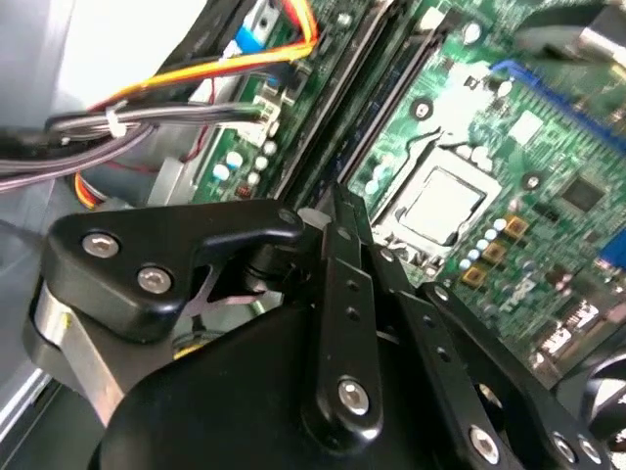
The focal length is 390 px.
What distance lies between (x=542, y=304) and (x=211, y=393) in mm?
248

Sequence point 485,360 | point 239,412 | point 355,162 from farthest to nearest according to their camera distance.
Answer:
1. point 355,162
2. point 485,360
3. point 239,412

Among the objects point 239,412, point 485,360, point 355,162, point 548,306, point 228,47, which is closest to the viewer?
point 239,412

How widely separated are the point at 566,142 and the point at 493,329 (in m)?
0.125

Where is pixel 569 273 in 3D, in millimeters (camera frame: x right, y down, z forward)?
(157, 25, 233)

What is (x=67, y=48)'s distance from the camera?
191mm

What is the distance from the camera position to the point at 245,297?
0.113m

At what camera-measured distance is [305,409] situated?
64mm

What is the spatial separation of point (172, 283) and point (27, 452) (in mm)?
184

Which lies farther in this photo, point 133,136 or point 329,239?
point 133,136

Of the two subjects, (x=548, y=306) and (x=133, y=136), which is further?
(x=548, y=306)

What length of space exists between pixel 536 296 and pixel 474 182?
96 mm

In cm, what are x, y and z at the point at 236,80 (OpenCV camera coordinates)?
(-3.7, -7.4, 19.0)

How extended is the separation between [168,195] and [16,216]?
0.076 metres

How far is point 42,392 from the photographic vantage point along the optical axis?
0.174m

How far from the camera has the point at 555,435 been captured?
83mm

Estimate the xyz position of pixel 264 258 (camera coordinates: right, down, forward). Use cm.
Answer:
(-1.4, 0.8, 11.2)

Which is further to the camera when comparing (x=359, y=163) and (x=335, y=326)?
(x=359, y=163)

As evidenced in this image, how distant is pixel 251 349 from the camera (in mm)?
73

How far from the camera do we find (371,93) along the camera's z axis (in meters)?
0.185

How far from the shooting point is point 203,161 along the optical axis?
21.0 cm

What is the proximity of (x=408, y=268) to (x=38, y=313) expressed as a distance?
19.0 cm

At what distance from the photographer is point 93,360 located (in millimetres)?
68
